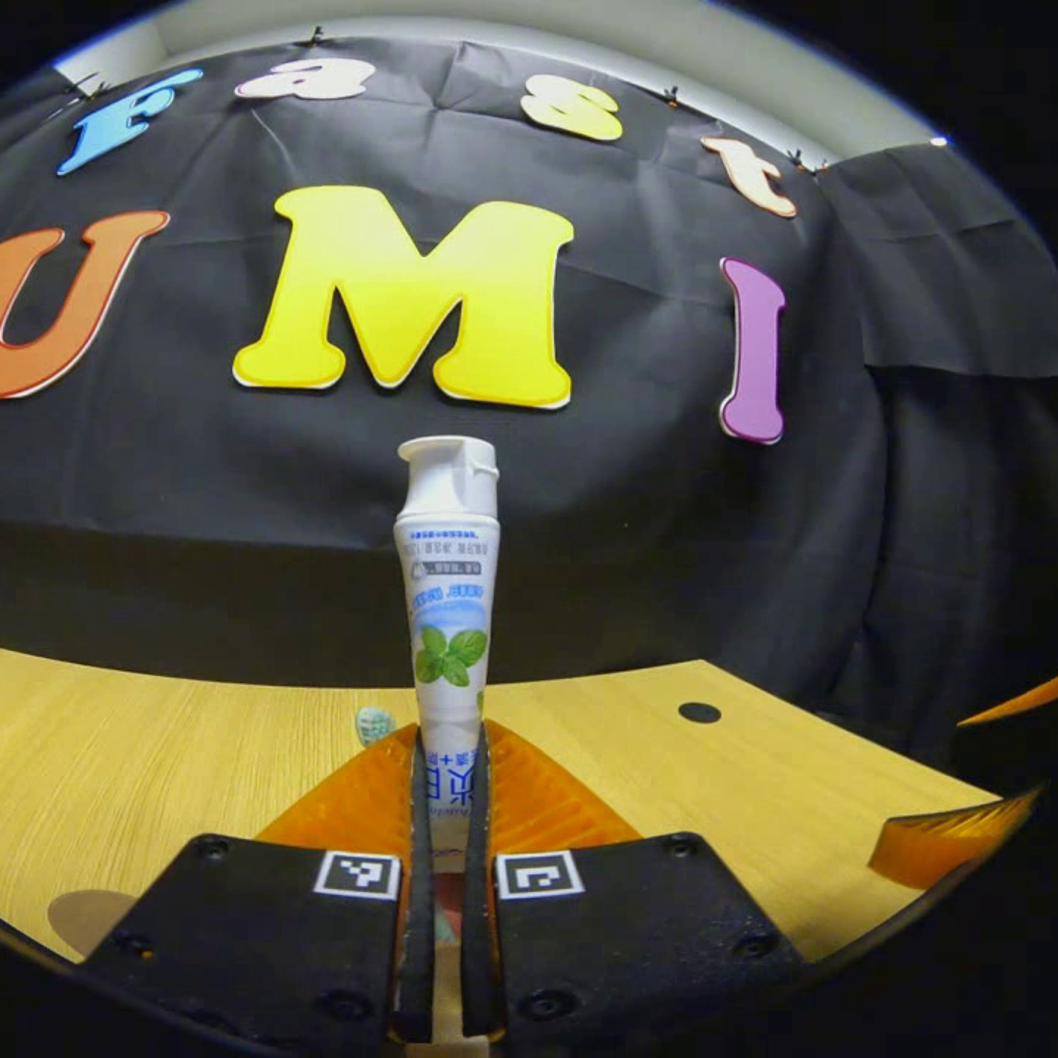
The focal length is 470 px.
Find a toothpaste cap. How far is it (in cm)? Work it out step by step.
Location: (453, 460)
Edge pixels: (410, 476), (497, 476)
Apparent span = 497 - 410 = 87 px
Physical span ≈ 2.4 cm
Depth = focal length * physical span / apparent span = 470 * 2.4 / 87 = 13.0 cm
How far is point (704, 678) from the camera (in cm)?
54.9
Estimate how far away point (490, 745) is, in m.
0.13
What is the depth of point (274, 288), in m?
0.39
